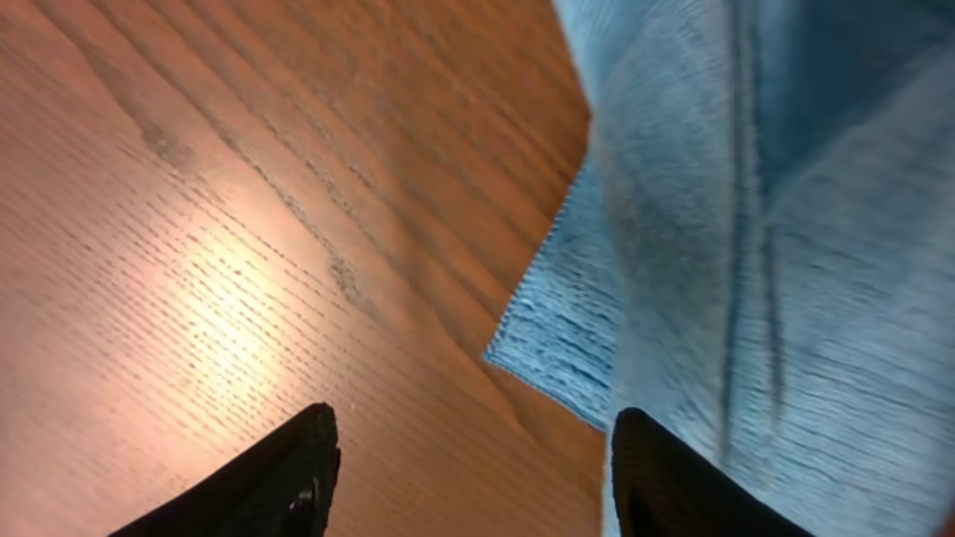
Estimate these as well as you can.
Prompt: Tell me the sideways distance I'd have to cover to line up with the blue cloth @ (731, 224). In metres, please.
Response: 0.094 right

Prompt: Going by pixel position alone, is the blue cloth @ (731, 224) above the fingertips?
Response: yes

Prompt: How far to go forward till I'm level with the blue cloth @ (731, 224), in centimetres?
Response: 9.6

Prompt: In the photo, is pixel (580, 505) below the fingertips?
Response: yes

